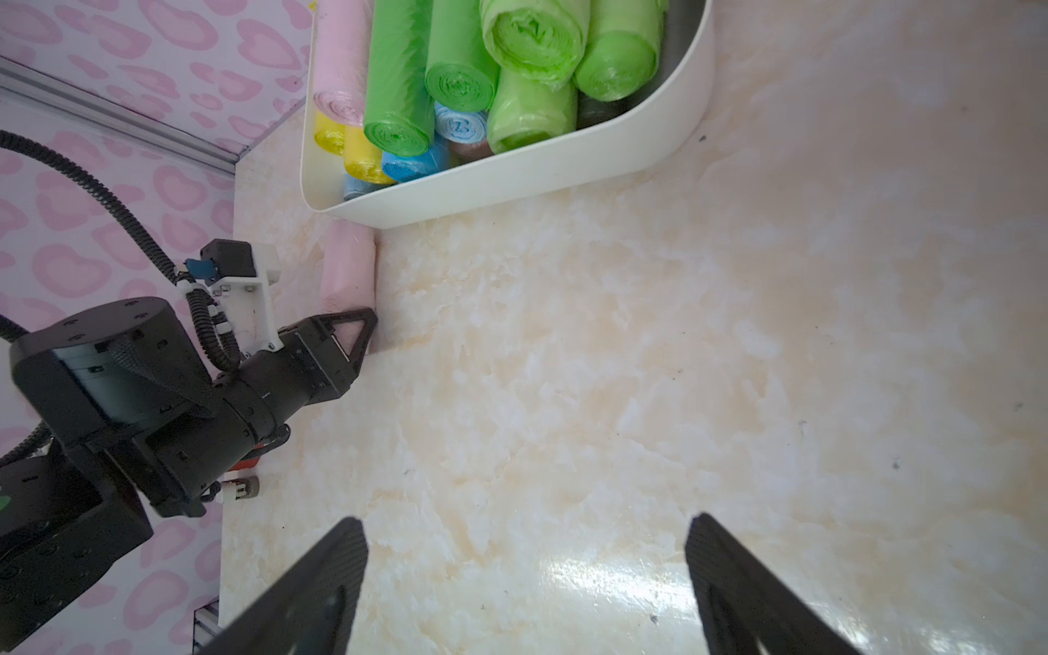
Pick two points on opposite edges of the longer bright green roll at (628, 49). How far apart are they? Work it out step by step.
Actual size ≈ 3.9 cm
Edge pixels: (587, 44), (659, 54)
Size in the image = sqrt((659 - 587)^2 + (54 - 44)^2) = 73 px
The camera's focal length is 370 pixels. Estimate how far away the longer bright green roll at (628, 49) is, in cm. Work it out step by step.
Distance = focal length * actual size / size in the image = 370 * 3.9 / 73 = 19.8 cm
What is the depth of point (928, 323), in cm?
17.7
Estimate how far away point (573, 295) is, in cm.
28.0
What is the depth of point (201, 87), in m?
0.543
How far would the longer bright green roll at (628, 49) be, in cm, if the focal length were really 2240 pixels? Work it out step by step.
Distance = focal length * actual size / size in the image = 2240 * 3.9 / 73 = 119.7 cm
